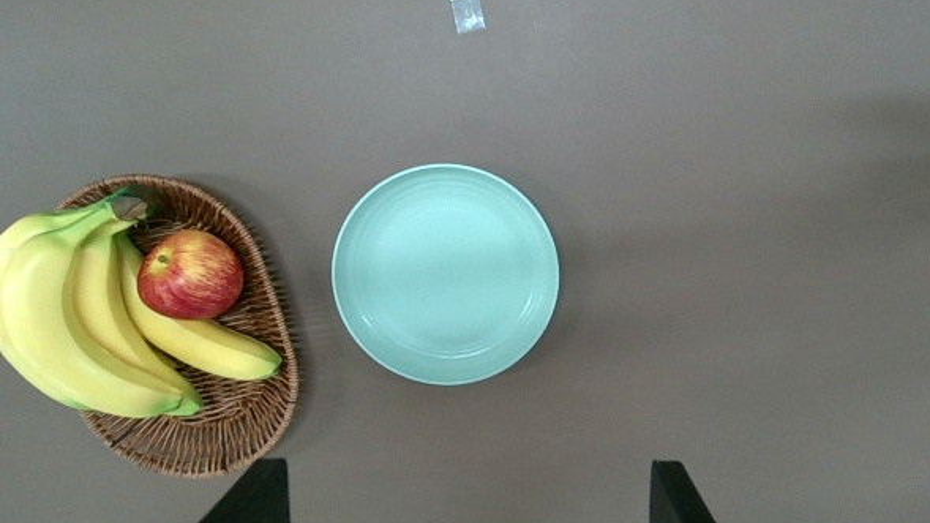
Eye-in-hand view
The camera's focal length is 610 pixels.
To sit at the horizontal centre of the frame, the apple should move right.
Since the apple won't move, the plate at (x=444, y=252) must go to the left in the image to meet it.
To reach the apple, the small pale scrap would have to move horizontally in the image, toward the left.
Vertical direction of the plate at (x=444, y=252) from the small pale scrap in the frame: down
